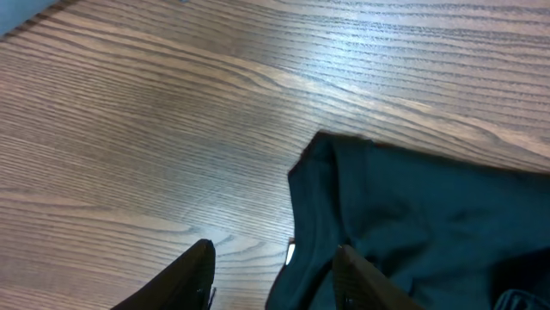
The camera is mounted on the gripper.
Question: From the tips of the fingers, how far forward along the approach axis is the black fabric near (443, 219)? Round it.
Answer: Something like 14 centimetres.

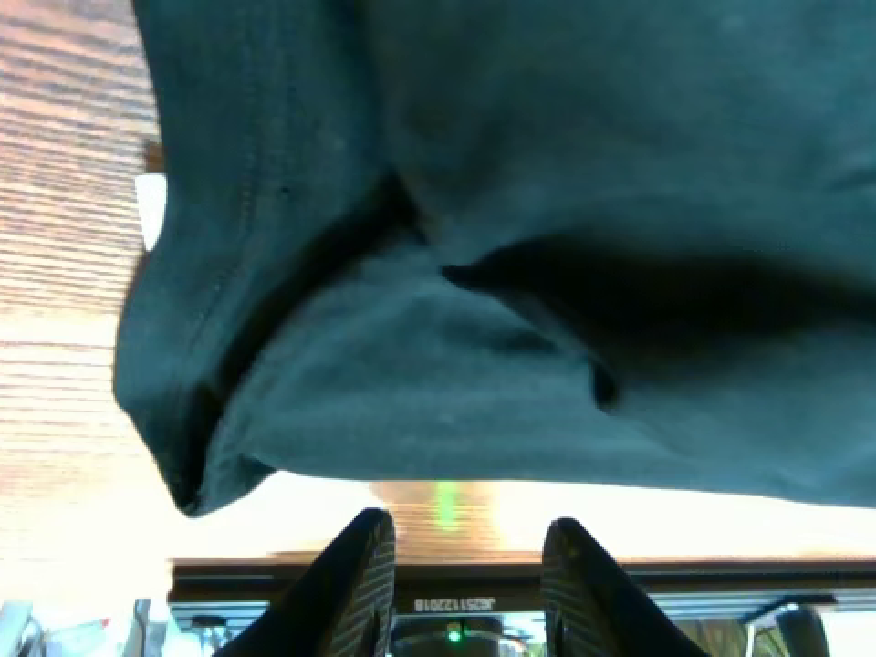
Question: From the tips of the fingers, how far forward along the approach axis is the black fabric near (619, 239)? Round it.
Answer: Something like 8 centimetres.

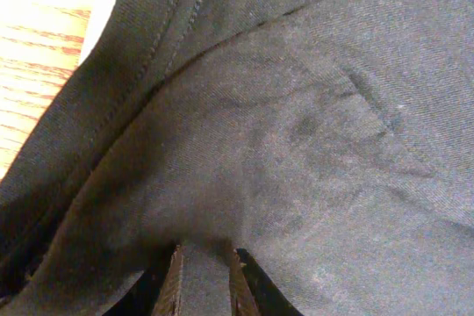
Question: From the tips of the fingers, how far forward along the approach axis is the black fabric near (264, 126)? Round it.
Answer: Something like 3 centimetres.

